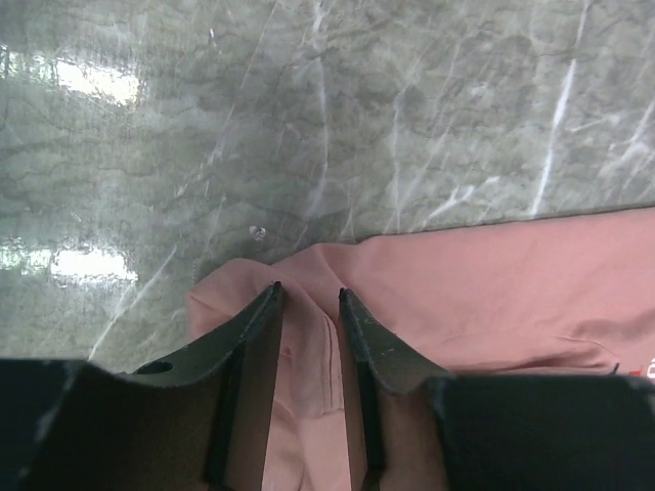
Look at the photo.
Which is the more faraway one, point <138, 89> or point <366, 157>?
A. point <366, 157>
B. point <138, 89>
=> A
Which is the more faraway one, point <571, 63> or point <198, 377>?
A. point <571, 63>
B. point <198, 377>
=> A
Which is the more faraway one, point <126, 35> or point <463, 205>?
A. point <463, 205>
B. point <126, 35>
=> A
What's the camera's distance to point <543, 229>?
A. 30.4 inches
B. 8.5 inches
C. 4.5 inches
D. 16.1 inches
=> B
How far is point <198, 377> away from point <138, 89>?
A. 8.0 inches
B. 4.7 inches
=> B
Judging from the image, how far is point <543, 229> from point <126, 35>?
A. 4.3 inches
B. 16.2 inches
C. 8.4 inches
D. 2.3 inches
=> C
